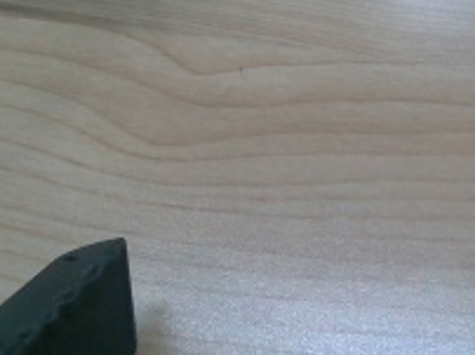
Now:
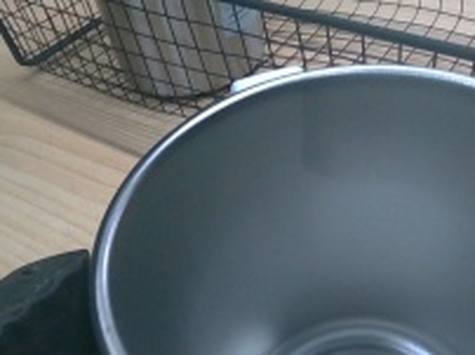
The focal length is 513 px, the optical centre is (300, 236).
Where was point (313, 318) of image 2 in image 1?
out of view
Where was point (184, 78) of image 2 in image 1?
out of view
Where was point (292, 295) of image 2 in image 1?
out of view
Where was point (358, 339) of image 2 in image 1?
out of view
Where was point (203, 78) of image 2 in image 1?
out of view
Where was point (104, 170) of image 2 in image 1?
out of view
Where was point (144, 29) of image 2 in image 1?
out of view
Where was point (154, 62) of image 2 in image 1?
out of view
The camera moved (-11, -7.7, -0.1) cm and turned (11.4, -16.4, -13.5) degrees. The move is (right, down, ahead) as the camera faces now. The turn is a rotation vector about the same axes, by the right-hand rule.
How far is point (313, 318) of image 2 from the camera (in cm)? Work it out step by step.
In image 1: out of view, so can't triangulate
Estimated depth ≈ 13.4 cm
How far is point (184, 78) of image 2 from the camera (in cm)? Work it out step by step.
In image 1: out of view, so can't triangulate
Estimated depth ≈ 27.7 cm
